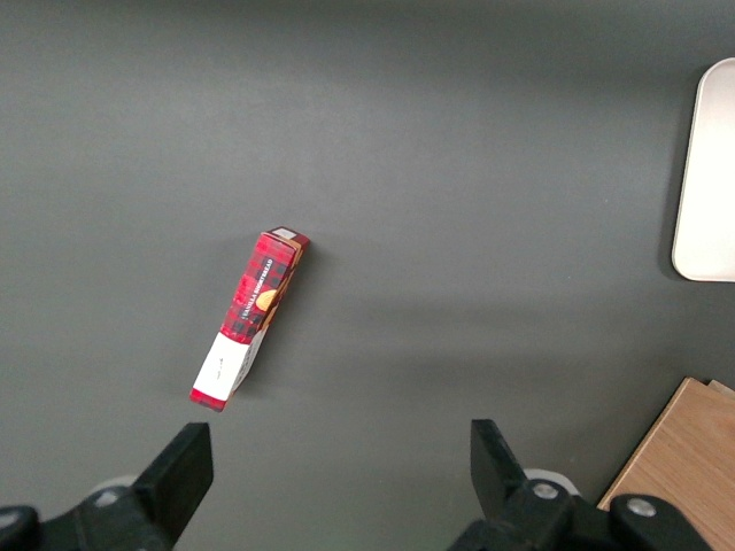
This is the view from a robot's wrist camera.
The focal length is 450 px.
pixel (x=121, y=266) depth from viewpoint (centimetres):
55.9
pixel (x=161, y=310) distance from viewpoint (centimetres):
56.8
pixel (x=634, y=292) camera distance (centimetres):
57.1
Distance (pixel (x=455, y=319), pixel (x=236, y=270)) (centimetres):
28.8
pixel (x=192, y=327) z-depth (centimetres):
57.2
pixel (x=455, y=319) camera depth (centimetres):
57.3
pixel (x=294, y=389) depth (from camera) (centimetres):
58.6
